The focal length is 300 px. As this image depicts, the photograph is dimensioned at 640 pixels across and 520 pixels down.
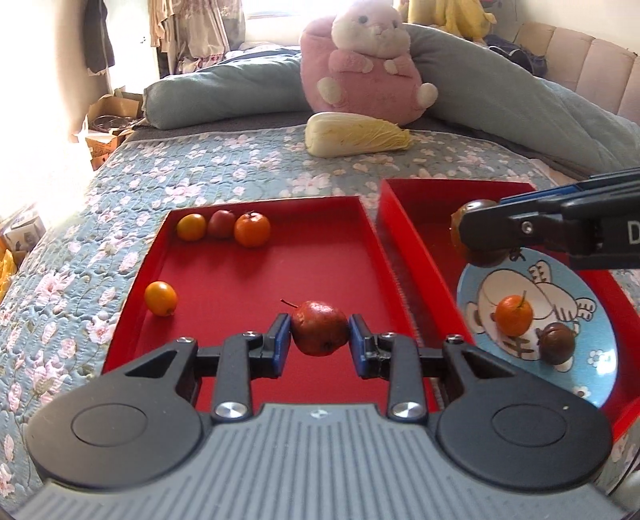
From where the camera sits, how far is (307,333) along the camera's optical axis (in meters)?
0.137

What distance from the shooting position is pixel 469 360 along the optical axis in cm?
8.5

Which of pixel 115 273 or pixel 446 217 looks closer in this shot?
pixel 115 273

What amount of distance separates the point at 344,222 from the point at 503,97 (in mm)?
634

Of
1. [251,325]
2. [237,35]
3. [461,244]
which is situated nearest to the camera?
[461,244]

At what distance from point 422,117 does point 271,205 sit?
0.637 m

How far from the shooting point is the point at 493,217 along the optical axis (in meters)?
0.105

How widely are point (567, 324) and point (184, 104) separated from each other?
2.849ft

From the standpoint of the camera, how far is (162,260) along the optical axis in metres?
0.308

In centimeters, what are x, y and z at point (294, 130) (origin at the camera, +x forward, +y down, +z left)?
(61.8, -26.5, 5.7)

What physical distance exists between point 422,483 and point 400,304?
0.204 metres

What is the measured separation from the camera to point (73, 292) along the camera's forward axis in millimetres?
263

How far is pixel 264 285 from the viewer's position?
289 mm

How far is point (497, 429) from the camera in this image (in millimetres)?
46

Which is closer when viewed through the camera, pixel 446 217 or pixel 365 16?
pixel 446 217

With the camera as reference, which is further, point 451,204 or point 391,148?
point 391,148

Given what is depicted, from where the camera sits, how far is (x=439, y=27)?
1.233 m

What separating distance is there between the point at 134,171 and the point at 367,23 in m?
0.587

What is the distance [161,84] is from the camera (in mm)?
629

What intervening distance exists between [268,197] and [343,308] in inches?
8.51

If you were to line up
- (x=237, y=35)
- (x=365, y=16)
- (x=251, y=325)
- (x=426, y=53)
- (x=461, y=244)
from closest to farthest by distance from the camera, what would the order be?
(x=461, y=244)
(x=251, y=325)
(x=365, y=16)
(x=426, y=53)
(x=237, y=35)

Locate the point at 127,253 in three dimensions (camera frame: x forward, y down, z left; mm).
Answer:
(320, 2, 242)

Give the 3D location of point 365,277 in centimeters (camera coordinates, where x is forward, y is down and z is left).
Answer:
(29.8, 2.5, -4.5)
